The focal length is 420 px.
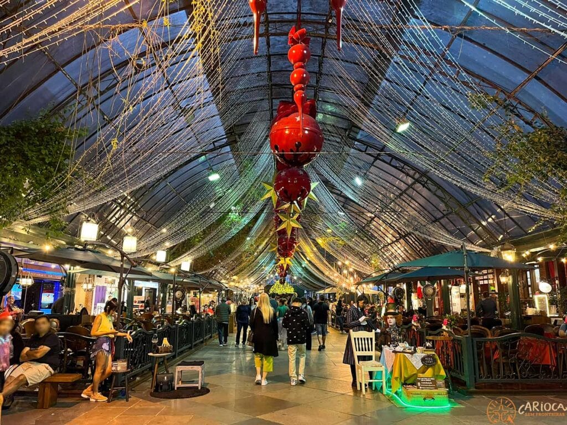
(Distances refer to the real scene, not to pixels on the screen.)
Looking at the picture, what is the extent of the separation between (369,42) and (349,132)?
6.25 metres

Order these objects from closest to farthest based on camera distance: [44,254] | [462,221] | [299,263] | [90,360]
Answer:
[90,360] → [44,254] → [462,221] → [299,263]

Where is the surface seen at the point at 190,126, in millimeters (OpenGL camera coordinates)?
(-1852, 1709, -8242)

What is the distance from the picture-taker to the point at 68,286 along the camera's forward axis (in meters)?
14.4

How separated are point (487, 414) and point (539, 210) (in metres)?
3.99

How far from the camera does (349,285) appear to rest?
23531 millimetres

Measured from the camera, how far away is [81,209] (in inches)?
327

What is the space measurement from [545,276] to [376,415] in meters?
11.7

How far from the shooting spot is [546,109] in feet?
25.4

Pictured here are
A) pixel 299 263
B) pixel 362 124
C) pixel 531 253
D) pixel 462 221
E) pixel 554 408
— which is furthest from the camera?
pixel 299 263

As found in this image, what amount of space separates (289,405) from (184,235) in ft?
29.6

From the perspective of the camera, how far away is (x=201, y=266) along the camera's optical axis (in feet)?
67.4

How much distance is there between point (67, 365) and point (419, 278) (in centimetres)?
829

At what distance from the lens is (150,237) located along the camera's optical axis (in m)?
12.6

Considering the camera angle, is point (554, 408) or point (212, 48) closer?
point (554, 408)

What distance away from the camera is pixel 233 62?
899 cm

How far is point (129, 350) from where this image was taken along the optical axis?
21.3 ft

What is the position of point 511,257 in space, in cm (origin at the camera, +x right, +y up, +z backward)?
(746, -146, -1360)

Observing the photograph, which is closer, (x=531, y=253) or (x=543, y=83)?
(x=543, y=83)

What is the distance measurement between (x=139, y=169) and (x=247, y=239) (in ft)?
35.7

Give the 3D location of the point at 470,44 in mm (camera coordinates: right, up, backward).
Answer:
(3522, 3158, -7805)

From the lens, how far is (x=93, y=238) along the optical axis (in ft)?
25.9
